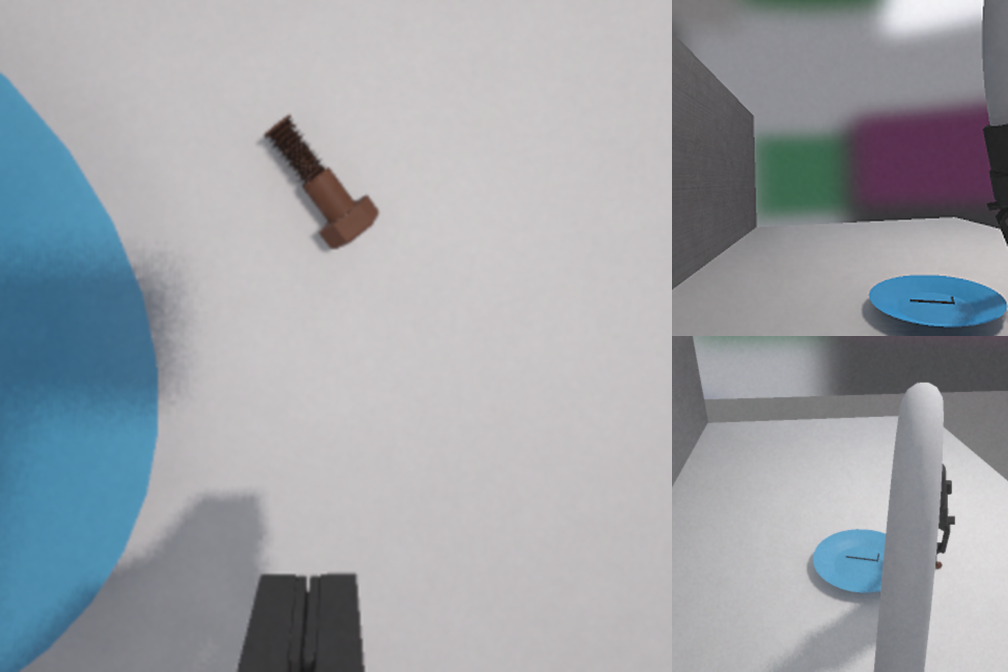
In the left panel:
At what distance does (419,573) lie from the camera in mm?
208

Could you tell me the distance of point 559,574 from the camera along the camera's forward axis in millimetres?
216

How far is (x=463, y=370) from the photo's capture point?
0.626 ft

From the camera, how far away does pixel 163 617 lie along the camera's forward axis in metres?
0.199

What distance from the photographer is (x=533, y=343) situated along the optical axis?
191 mm

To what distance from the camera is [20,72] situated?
0.156 metres

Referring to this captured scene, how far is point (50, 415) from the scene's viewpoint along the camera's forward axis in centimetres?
16.8

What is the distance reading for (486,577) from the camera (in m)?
0.212

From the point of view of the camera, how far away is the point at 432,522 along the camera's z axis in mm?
203
